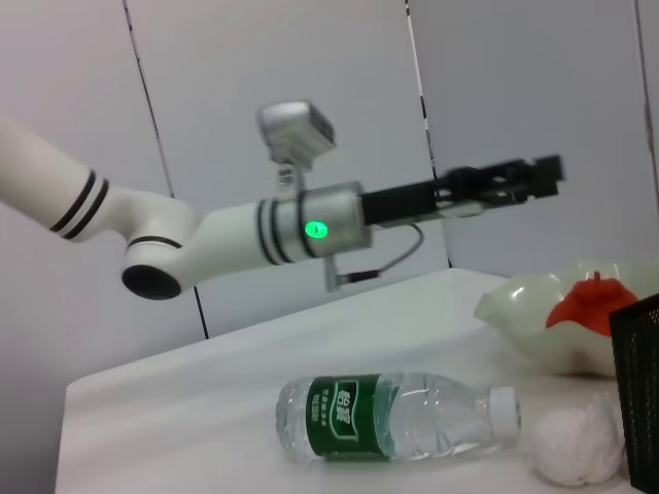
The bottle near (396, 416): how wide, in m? approx. 0.059 m
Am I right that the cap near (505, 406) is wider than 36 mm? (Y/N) N
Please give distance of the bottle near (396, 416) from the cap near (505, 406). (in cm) approx. 7.4 cm
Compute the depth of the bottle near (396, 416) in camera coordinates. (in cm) approx. 43.6 cm
